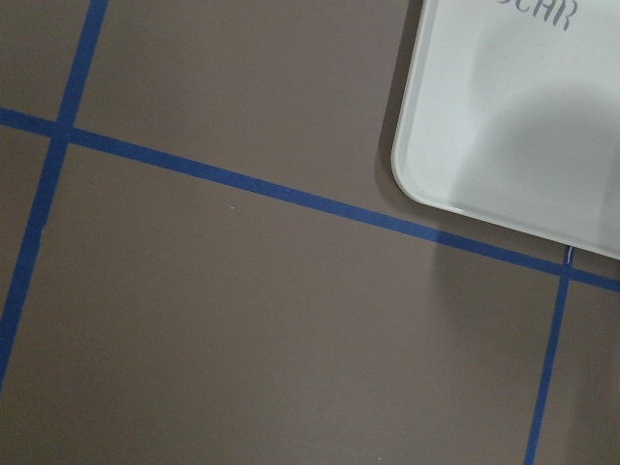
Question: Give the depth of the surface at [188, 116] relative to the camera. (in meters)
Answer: 0.299m.

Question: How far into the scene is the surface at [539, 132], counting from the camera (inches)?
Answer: 14.7in.

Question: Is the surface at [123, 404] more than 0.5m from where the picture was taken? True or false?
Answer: False.

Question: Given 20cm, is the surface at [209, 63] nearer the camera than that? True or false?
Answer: False.

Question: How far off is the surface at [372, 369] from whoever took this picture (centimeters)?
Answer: 33.3cm.

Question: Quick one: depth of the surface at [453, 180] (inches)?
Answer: 13.8in.

